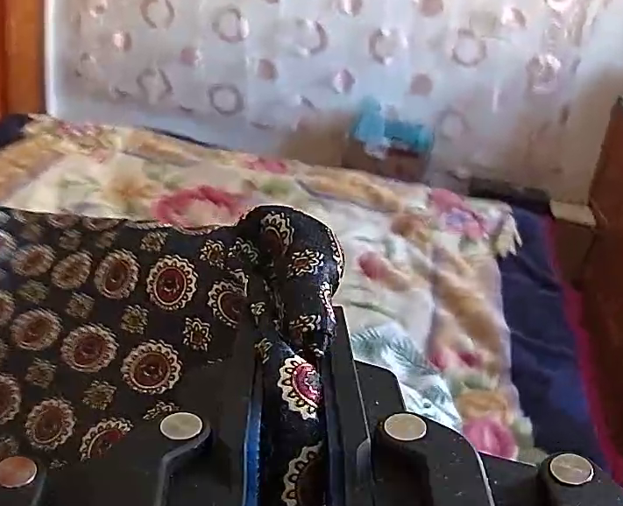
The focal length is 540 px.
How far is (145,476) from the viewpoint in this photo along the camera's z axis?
2.66 inches

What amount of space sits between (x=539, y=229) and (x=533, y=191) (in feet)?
2.394

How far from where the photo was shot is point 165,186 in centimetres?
131.1

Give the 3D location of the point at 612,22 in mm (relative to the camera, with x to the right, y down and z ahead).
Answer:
(1143, -825, 1688)

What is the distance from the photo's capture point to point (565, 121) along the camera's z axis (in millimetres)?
1911

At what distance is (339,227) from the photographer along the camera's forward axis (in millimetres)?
1262

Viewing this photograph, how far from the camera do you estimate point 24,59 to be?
202.0 centimetres

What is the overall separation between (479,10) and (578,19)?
384 mm

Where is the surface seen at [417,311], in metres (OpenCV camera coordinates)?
(0.205, 0.115, 1.049)

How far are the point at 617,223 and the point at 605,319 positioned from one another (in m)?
0.347

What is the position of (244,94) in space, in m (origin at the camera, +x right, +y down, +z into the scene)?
(-0.264, -0.624, 2.099)

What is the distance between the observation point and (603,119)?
1.885 meters

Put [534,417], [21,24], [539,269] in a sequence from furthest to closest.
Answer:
[21,24], [539,269], [534,417]

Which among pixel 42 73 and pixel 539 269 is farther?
pixel 42 73

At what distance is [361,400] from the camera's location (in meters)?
0.090

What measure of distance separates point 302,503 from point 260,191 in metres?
1.292

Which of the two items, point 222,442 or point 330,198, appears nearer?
point 222,442

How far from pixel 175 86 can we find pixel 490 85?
125.4cm

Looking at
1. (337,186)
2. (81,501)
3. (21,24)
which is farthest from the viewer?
(21,24)

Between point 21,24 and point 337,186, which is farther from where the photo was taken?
point 21,24

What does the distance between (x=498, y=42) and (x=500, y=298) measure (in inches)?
44.84

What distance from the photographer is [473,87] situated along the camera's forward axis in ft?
6.302

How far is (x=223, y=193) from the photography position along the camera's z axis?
4.311 ft
